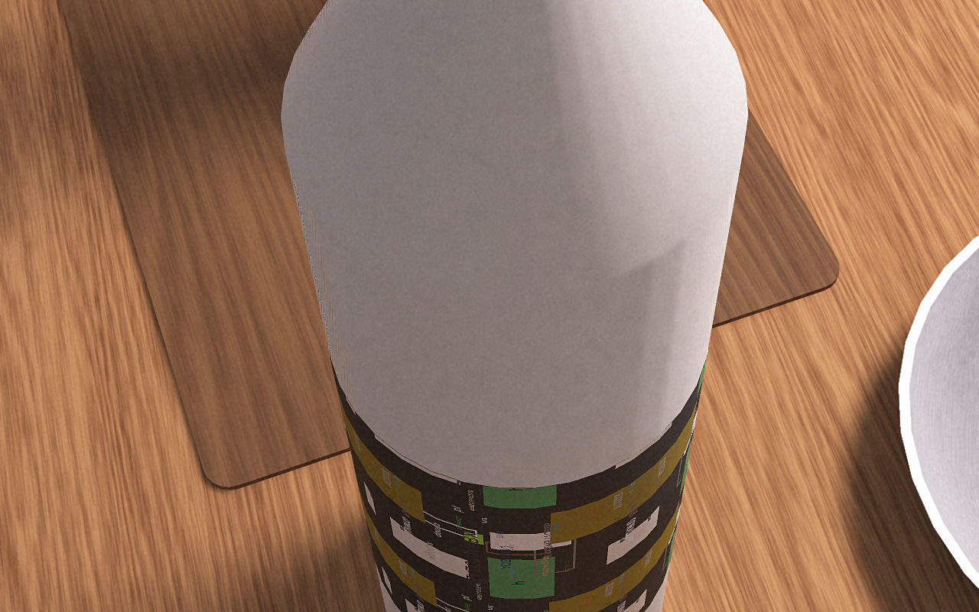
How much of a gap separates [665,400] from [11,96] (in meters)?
0.360

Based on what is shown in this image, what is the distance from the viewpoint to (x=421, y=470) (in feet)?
1.154

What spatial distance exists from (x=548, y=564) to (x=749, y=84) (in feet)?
0.904

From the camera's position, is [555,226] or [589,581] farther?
[589,581]

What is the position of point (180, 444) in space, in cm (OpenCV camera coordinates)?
(-10.1, 4.6, 52.8)

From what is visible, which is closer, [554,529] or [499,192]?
[499,192]

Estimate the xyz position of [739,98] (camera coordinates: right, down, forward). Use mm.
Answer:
(46, -38, 298)

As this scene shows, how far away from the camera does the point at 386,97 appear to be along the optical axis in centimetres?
27.0

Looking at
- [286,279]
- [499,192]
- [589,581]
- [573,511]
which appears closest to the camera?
[499,192]

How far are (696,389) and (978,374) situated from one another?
0.636ft

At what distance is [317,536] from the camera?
1.673 ft

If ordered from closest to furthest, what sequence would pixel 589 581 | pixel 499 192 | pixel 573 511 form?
pixel 499 192, pixel 573 511, pixel 589 581

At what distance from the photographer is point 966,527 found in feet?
1.585

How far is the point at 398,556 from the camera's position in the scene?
411 millimetres

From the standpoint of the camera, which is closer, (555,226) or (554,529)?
(555,226)

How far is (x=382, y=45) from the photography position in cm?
26.8

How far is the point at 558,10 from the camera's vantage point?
10.06 inches

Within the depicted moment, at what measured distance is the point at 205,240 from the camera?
0.568m

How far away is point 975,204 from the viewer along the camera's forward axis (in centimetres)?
57.1

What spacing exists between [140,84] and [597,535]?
12.22 inches

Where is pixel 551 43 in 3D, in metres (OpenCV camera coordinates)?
(0.010, -0.042, 0.258)

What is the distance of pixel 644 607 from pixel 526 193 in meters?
0.209

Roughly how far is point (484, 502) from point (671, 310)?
74mm
